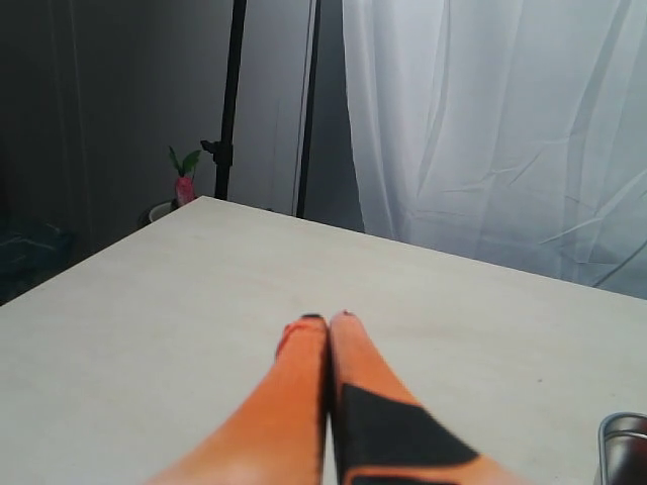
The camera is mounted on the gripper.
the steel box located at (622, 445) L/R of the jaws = Right.
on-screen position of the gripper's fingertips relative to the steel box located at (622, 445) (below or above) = Above.
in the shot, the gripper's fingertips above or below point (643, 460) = Above.
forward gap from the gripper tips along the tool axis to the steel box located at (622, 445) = 15.8 cm.
